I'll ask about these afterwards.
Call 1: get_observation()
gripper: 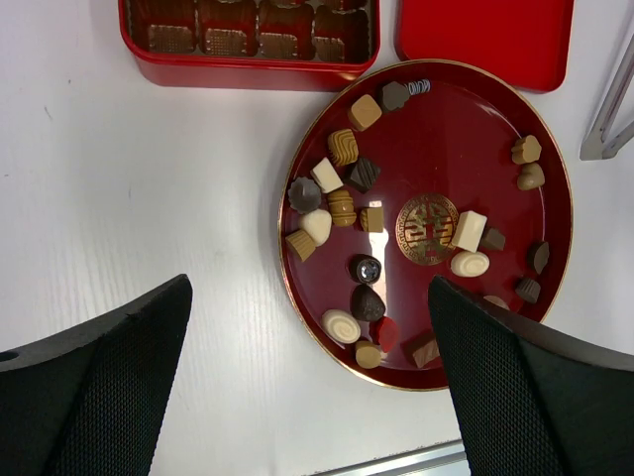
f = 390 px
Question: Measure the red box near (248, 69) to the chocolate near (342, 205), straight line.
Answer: About 13.1 cm, straight-line.

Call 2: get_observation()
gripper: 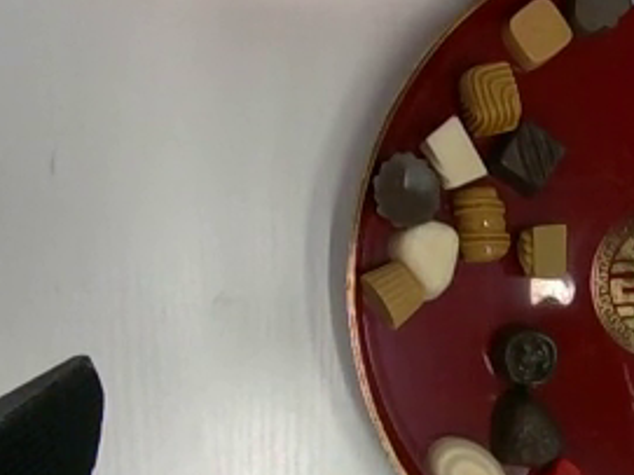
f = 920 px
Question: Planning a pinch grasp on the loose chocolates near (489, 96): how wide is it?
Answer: 2.4 cm wide.

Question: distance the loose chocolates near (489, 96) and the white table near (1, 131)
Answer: The distance is about 19.4 cm.

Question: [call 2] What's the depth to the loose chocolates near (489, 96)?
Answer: 37.7 cm, roughly.

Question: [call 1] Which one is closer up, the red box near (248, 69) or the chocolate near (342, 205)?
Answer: The red box is the nearer one.

